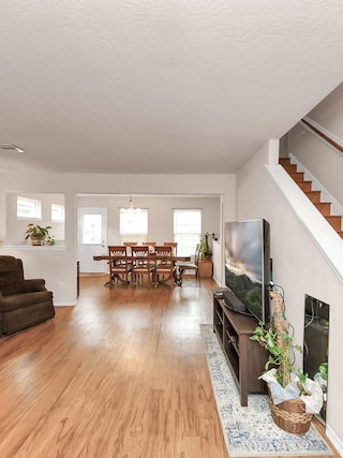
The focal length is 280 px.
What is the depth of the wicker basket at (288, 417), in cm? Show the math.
Edge pixels: (272, 416), (312, 416)
Actual size ≈ 26.9 cm
Apparent size = 312 - 272 = 40 px
Depth = focal length × actual size / apparent size = 280 × 26.9 / 40 = 188.3 cm
